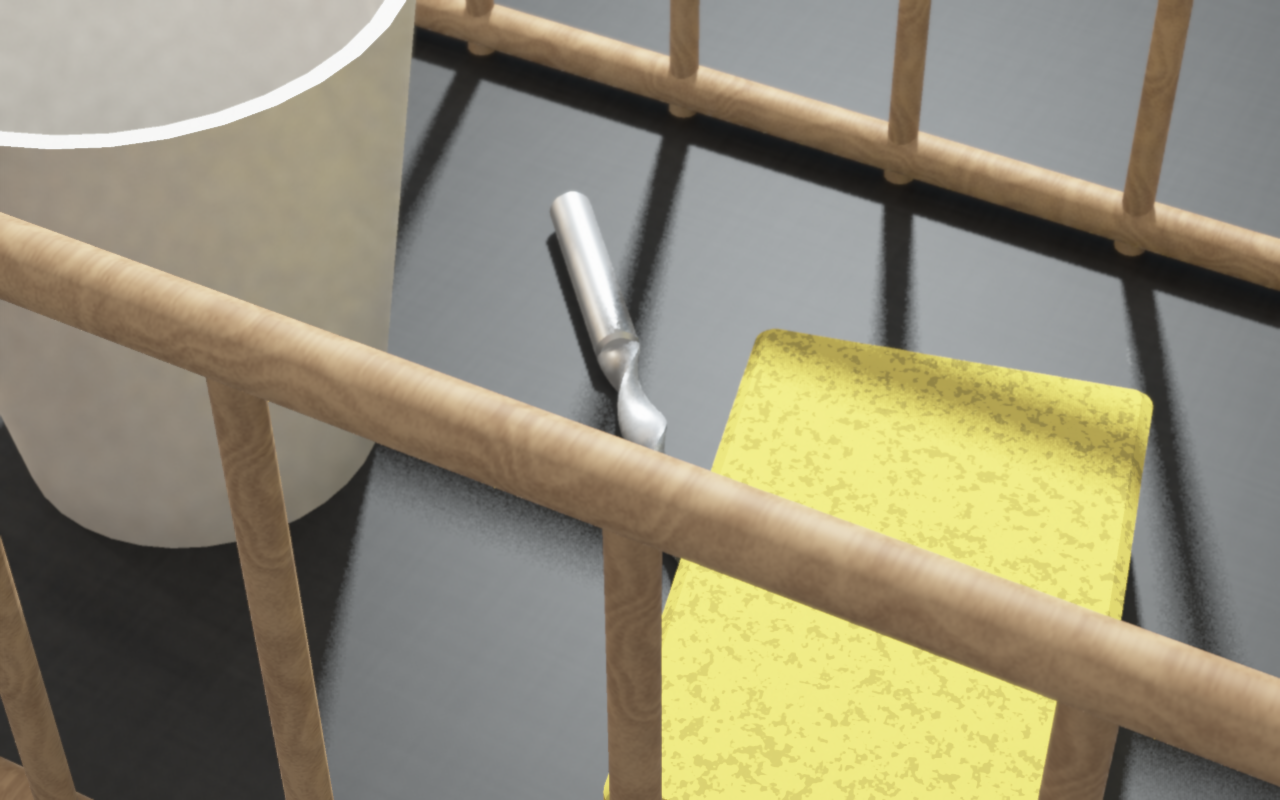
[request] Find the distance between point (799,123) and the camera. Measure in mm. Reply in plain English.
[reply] Looking through the camera, point (799,123) is about 461 millimetres away.
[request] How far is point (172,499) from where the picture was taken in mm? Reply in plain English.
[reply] Point (172,499) appears at a camera distance of 379 millimetres.
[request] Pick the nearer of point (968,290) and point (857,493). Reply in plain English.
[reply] Of point (968,290) and point (857,493), the shallower in depth is point (857,493).
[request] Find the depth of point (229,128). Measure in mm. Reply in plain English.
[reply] Point (229,128) has a depth from the camera of 318 millimetres.
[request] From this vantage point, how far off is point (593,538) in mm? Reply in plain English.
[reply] The distance between the lens and point (593,538) is 391 millimetres.
